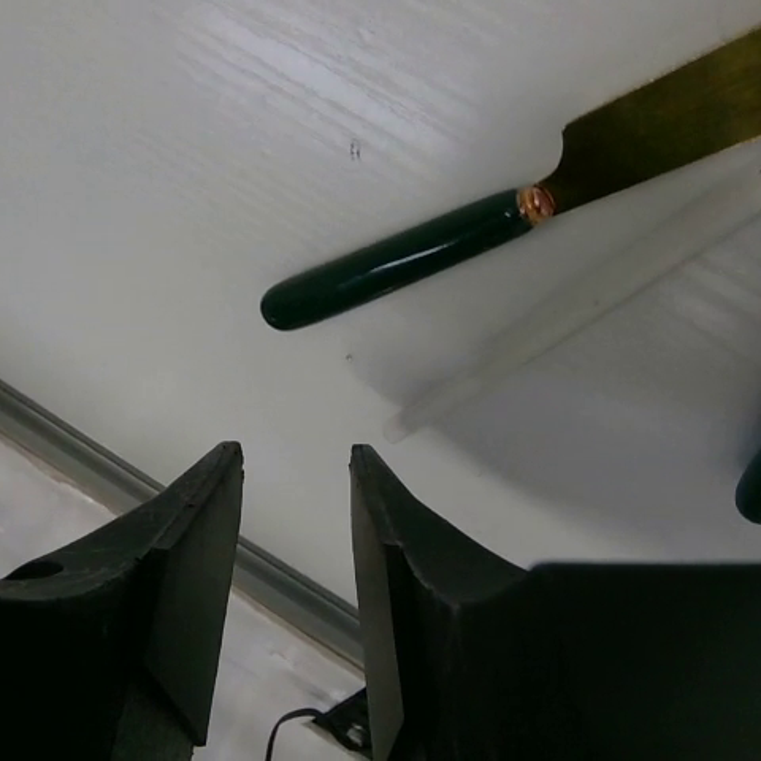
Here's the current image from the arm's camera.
**open gripper how much for the handle at (370, 273)? In mm, please.**
11 millimetres

**How far does the gold serrated knife lie from the point of view of this shot? In mm, please.**
100 millimetres

**Give me the depth of the handle at (370, 273). In mm, please.**
153 millimetres

